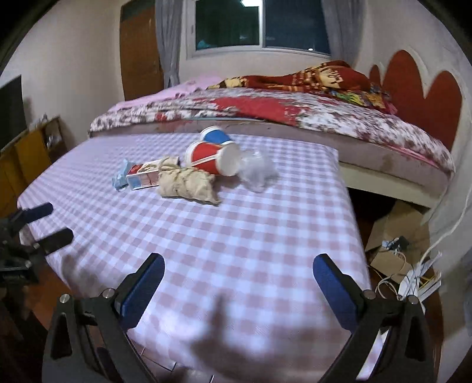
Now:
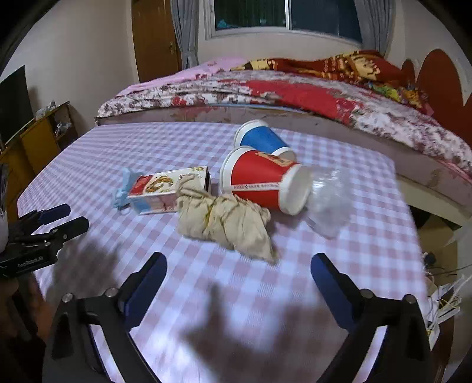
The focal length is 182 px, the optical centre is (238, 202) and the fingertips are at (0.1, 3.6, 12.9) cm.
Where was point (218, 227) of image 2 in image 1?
[182, 183]
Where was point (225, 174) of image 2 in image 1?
[188, 156]
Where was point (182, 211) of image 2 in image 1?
[161, 179]
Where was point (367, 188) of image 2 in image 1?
[299, 166]
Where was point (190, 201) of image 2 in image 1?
[166, 172]
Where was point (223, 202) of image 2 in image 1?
[185, 170]
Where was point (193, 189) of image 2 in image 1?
[168, 165]
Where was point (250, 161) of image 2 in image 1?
[202, 147]
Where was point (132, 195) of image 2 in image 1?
[129, 174]
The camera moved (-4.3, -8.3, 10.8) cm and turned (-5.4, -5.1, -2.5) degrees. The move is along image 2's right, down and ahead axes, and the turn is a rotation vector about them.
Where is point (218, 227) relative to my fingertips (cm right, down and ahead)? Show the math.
In image 1: (182, 183)
Lens distortion: small
Without the rotation = (182, 183) rotated by (5.4, 5.1, 2.5) degrees = (200, 164)
Shift in y = 164 - 227 = -63 px
Pixels from centre = 164 - 202 = -38 px
Depth = (focal length × move down - pixels from centre × move ahead) / shift = (182 × (-8.3) - (-38) × 10.8) / (-63) = (-1510.6 - (-410.4)) / (-63) = -1100.2 / (-63) = 17.5 cm
Right of the camera = (x - centre x) × depth / focal length = (218 - 238) × 17.5 / 182 = -1.9 cm
Down from the camera = (y - centre y) × depth / focal length = (227 - 202) × 17.5 / 182 = 2.4 cm
Offset = (right, down, depth) - fingertips = (-1.9, 2.4, 17.5) - (0.1, 3.6, 12.9) = (-2.0, -1.2, 4.6) cm
Between the fingers? no
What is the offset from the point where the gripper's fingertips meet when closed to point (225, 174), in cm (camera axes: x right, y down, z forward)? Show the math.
In image 1: (188, 156)
Lens distortion: too large to triangulate
Depth by eye ≈ 19.6 cm
Right of the camera = (x - centre x) × depth / focal length = (225 - 238) × 19.6 / 182 = -1.4 cm
Down from the camera = (y - centre y) × depth / focal length = (174 - 202) × 19.6 / 182 = -3.0 cm
Offset = (right, down, depth) - fingertips = (-1.4, -3.0, 19.6) - (0.1, 3.6, 12.9) = (-1.5, -6.6, 6.7) cm
Between the fingers? no
